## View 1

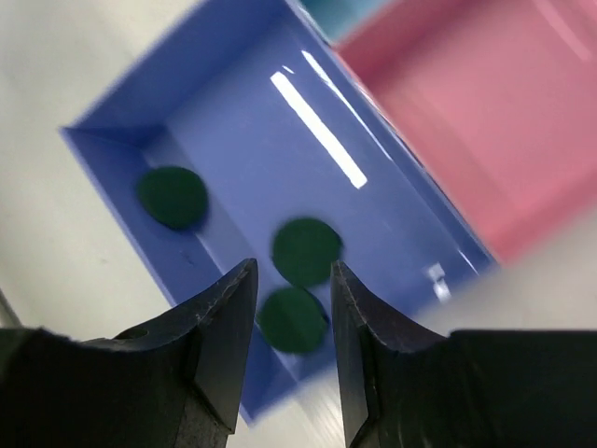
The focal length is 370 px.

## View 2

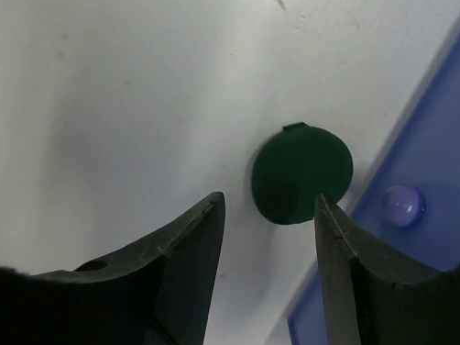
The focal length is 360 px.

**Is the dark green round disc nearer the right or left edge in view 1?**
Left

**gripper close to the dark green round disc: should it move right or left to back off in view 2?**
Left

